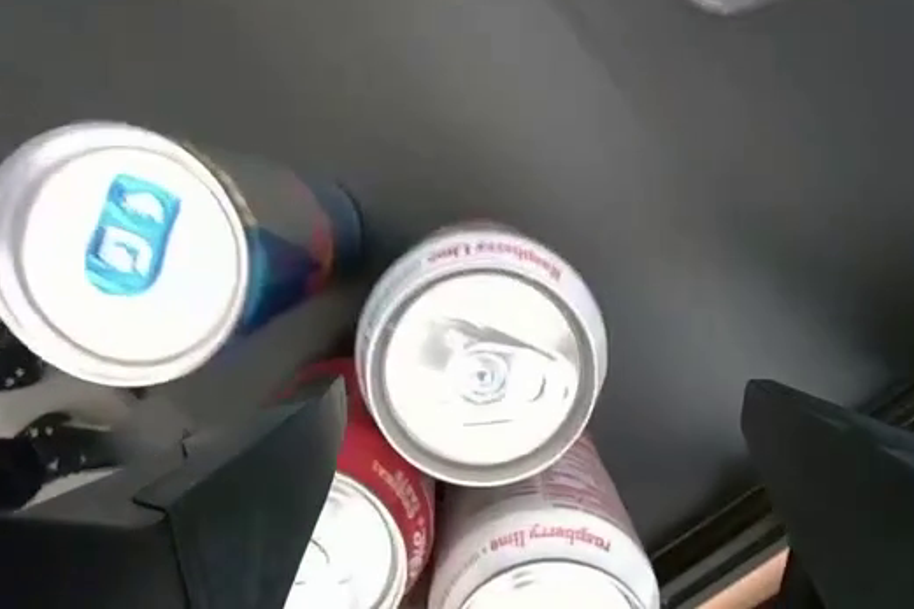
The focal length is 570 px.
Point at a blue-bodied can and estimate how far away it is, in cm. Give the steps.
Location: (134, 265)
Edges: (130, 385), (192, 146)
Size in the image = √((192 - 130)² + (385 - 146)²) = 247 px
Actual size ≈ 5.4 cm
Distance = focal length · actual size / size in the image = 570 · 5.4 / 247 = 12.5 cm
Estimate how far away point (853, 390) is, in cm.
27.0
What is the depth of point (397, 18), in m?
0.237
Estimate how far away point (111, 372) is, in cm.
12.3
